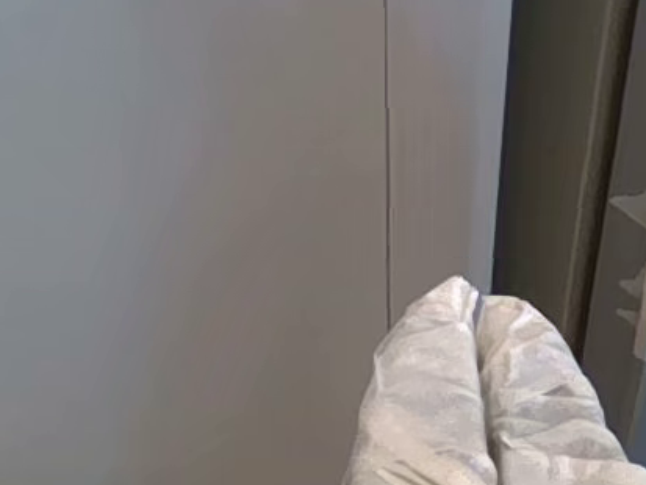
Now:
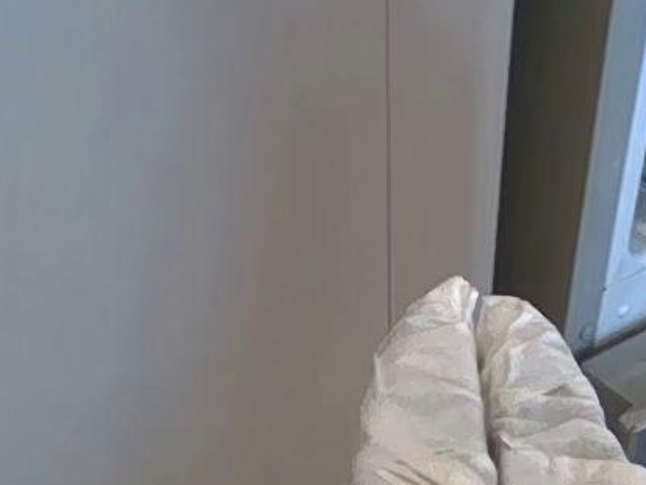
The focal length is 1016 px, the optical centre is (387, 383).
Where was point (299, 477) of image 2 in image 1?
[252, 22]
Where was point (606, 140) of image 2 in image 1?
out of view
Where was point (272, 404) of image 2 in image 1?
out of view
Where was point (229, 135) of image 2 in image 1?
out of view
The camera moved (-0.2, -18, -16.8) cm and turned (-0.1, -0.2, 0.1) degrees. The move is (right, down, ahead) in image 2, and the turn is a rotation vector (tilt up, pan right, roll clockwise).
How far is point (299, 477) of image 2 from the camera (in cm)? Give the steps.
In image 1: (252, 22)
Lens distortion: small
Without the rotation = (252, 22) rotated by (0.1, 0.2, -0.1) degrees = (255, 20)
Shift in y = 20 − 477 = -457 px
Pixels from centre = 20 − 383 = -363 px
Depth = (focal length × move down − pixels from centre × move ahead) / shift = (1016 × (-18) − (-363) × (-16.8)) / (-457) = (-18288 − 6098.4) / (-457) = -24386.4 / (-457) = 53.4 cm
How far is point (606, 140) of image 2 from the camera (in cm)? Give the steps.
In image 1: out of view, so can't triangulate
Depth by eye ≈ 49.4 cm
